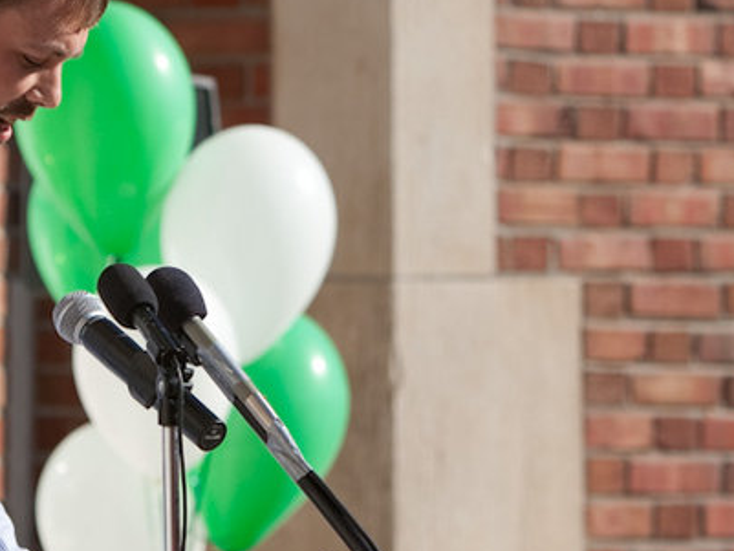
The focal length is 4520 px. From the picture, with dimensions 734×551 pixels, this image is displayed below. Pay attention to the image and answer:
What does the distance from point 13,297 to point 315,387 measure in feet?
5.86

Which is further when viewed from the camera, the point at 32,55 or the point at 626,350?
the point at 626,350

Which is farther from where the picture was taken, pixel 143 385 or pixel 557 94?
pixel 557 94

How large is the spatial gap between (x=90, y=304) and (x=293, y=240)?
144 inches

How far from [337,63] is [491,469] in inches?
39.8

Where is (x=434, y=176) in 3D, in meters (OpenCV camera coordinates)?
(0.16, -0.23, 10.47)

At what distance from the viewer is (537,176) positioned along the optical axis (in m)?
10.7

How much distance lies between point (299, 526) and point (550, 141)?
3.71 ft

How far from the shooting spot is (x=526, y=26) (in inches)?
420

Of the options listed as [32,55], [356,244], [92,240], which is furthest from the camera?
[356,244]

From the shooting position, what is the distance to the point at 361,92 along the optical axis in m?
10.4

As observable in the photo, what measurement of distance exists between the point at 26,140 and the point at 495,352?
218 cm

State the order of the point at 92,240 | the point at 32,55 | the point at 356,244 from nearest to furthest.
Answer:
the point at 32,55 < the point at 92,240 < the point at 356,244

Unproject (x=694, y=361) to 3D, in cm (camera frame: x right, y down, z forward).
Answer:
(79, 21, 1089)

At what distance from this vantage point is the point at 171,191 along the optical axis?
8.65 metres

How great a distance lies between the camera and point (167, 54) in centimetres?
859

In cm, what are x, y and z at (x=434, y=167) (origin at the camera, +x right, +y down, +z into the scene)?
(16, -25, 1047)

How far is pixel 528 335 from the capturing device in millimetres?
10607

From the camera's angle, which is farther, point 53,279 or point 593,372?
point 593,372

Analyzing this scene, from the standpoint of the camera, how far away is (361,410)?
33.9ft

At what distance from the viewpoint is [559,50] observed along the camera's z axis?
10742 mm

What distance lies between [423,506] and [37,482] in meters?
0.91

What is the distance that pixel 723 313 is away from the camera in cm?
1094
